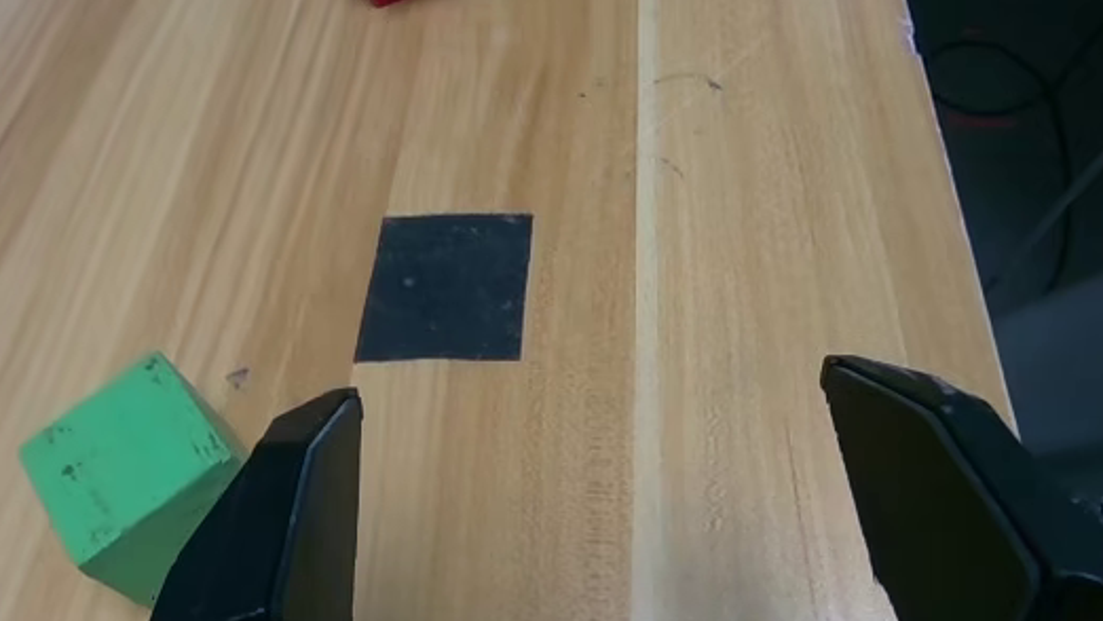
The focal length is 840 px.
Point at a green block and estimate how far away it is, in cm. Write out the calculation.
Pixel: (134, 467)
Opposite edges: (64, 542), (218, 419)
Span in the image = √((218 - 64)² + (542 - 419)²) = 197 px
Real span ≈ 4.4 cm
Distance = focal length · real span / span in the image = 840 · 4.4 / 197 = 18.8 cm
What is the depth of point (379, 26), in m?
0.330
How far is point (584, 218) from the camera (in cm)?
26.8
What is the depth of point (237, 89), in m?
0.323
